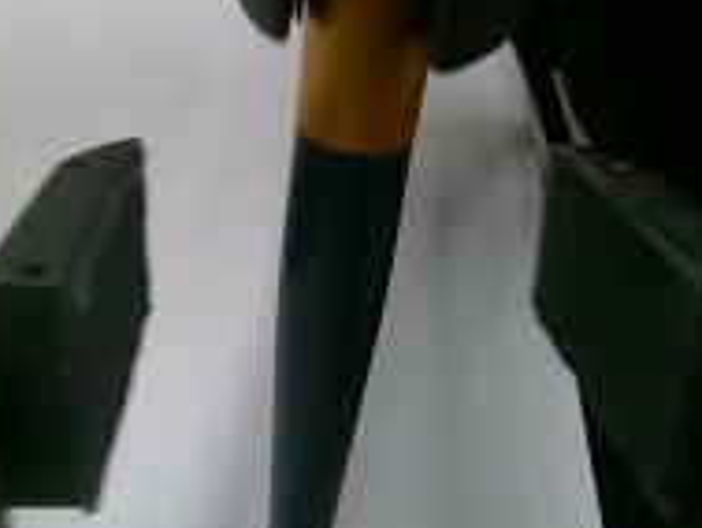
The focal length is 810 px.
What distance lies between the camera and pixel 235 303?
0.779 feet

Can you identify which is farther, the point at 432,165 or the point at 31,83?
the point at 432,165

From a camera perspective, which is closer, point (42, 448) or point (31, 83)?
point (42, 448)

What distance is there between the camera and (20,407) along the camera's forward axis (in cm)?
7.3

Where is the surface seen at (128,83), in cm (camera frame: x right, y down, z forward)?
(-8.2, -6.6, 28.4)

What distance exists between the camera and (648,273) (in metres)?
0.086

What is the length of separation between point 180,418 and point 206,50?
6.47 inches

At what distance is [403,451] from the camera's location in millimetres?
225

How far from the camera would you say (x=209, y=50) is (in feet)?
1.028

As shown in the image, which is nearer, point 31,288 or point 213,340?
point 31,288

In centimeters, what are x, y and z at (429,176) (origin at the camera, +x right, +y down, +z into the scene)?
(2.9, -3.3, 30.8)

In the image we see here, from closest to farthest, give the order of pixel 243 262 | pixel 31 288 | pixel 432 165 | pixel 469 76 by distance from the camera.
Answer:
pixel 31 288, pixel 243 262, pixel 432 165, pixel 469 76

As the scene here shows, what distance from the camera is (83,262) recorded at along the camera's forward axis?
2.95 inches

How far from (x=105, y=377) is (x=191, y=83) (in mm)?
230

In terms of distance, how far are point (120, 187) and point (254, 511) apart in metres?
0.127

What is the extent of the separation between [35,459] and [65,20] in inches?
10.21

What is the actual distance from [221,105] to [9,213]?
94mm

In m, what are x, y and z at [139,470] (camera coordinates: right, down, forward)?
(-0.051, 0.050, 0.194)

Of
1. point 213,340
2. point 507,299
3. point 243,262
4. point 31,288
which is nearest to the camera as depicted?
point 31,288

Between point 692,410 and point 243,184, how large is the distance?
20.6 cm

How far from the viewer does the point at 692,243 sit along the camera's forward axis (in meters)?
0.084

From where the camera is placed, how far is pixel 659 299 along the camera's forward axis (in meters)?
0.084

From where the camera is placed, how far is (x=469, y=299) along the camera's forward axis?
0.895 feet
